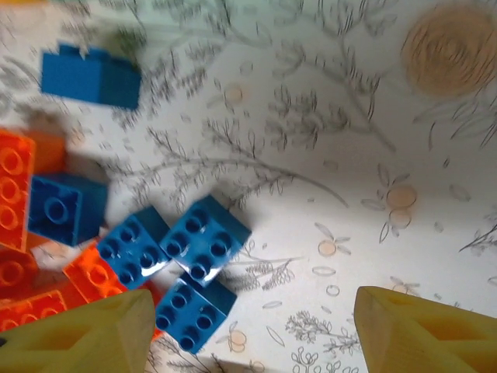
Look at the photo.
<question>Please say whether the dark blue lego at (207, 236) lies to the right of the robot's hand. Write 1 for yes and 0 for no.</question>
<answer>0</answer>
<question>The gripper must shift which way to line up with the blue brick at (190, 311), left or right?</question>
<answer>left</answer>
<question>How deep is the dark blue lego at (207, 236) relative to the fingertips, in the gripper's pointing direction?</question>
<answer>about 0.051 metres</answer>
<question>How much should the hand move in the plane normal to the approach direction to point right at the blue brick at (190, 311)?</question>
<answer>left by 0.031 metres; down by 0.049 metres</answer>
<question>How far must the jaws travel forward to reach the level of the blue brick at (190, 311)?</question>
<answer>about 0.042 metres</answer>
